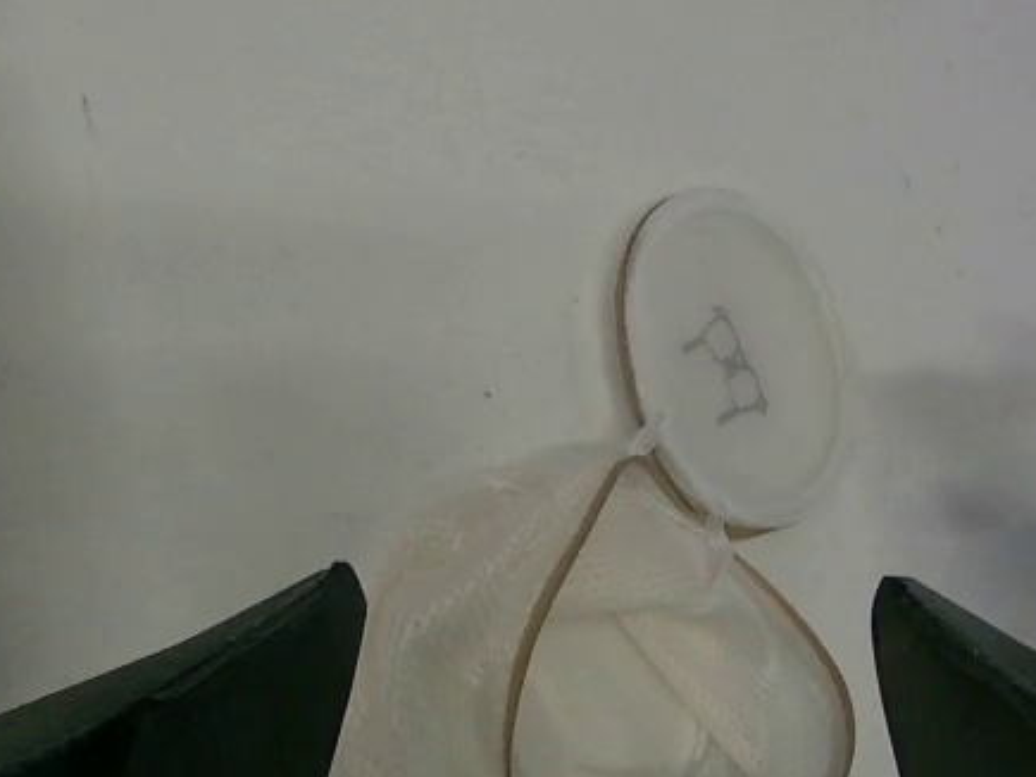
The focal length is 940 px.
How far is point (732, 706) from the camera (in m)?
0.412
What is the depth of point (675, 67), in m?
0.468
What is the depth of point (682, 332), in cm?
43.8
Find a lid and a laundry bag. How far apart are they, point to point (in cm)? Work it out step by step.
Lid: pixel (727, 330), depth ~ 45.5 cm
Laundry bag: pixel (598, 723), depth ~ 37.3 cm
Difference across the image ~ 18.0 cm
Depth difference = 45.5 - 37.3 = 8.2 cm
Distance = sqrt(difference across the image**2 + depth difference**2) = sqrt(18.0**2 + 8.2**2) = 19.8 cm
